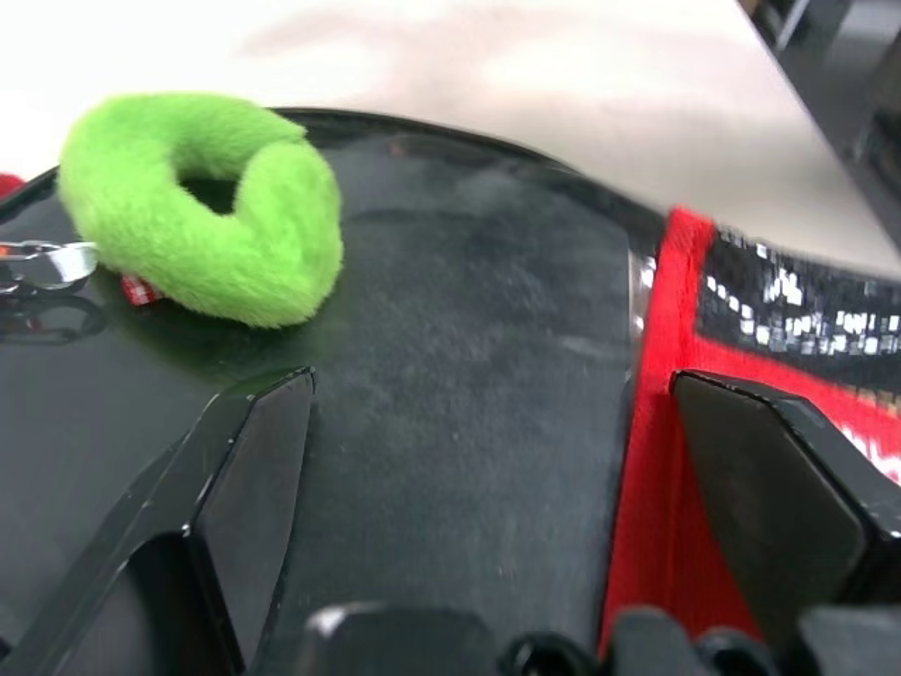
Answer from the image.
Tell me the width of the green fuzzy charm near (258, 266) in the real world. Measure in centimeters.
7cm

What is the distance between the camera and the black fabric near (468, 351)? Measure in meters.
0.12m

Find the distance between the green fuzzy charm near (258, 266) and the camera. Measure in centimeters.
11cm

